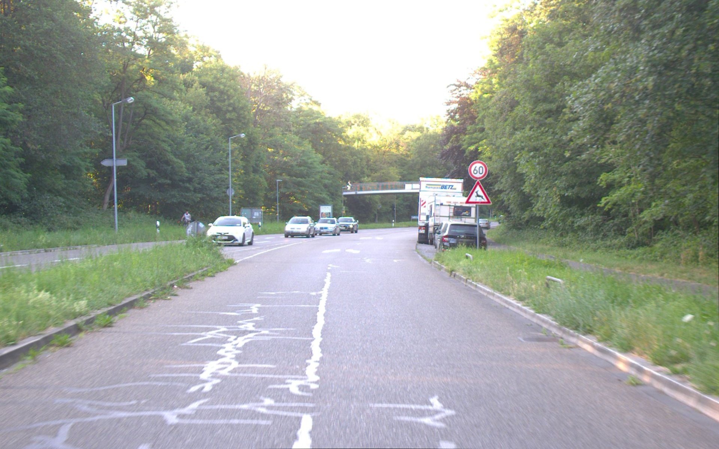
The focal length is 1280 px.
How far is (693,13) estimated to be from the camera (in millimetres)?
18101

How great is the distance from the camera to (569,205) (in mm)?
56132

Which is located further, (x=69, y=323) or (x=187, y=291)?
(x=187, y=291)

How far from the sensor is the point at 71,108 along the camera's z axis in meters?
68.9

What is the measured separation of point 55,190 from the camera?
2874 inches

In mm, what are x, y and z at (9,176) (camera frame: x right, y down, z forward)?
(-16317, -2023, 60221)

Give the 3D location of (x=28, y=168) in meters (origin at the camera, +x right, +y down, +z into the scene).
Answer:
(-16.03, -2.48, 62.63)

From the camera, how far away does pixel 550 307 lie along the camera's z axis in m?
18.5

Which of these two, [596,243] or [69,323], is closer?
[69,323]

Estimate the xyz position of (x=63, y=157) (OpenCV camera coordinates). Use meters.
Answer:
(-16.26, -3.44, 71.11)

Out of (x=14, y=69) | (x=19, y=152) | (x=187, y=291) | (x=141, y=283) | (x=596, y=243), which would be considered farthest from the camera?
(x=14, y=69)

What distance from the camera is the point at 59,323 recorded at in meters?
15.6

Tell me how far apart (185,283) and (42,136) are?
43179mm

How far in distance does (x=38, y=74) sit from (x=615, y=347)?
6112cm

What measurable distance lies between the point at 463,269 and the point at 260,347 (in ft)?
57.9

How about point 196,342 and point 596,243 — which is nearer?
point 196,342

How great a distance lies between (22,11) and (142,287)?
170 feet

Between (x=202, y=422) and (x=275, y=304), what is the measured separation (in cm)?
1231

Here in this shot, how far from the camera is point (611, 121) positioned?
65.8ft

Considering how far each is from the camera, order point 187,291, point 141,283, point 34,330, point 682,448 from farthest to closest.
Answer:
point 187,291, point 141,283, point 34,330, point 682,448

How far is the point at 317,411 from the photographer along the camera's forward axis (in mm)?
10143

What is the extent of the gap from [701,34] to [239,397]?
988 cm

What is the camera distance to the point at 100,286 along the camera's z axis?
2037 cm
